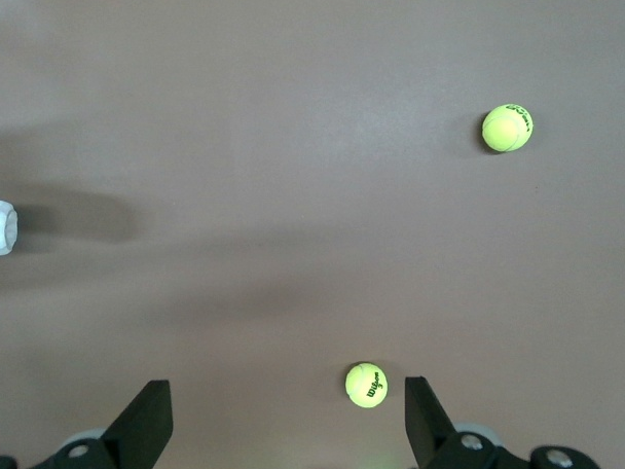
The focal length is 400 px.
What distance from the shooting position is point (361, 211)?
635 millimetres

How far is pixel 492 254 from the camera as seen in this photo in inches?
25.17

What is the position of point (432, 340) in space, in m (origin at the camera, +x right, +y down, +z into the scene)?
(0.202, 0.180, 0.668)

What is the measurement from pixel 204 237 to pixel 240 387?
0.272 meters

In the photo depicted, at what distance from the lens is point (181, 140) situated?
0.625 m

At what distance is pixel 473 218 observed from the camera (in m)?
0.631

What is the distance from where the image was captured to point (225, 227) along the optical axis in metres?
0.647

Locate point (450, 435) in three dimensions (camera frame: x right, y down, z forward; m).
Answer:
(0.040, 0.058, 0.113)

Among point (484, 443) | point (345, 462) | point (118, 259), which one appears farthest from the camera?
point (345, 462)

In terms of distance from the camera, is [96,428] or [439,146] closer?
[439,146]

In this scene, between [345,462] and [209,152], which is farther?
[345,462]

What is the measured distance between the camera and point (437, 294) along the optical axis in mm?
654

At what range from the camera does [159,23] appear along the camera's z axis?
0.596 m

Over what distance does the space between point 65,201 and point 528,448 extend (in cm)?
90.5

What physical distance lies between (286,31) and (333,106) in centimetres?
12.9

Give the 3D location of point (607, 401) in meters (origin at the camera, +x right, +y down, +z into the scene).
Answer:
(0.510, 0.289, 0.676)

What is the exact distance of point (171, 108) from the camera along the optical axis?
61.7 cm

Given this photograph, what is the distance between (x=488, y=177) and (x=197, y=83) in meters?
0.473

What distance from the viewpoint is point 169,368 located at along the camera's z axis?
2.272 feet

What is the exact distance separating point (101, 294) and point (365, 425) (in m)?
0.512

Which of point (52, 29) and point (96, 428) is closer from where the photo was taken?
point (52, 29)

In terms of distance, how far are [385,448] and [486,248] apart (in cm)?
39.9

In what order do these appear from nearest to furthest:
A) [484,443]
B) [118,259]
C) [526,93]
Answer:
[484,443] < [526,93] < [118,259]
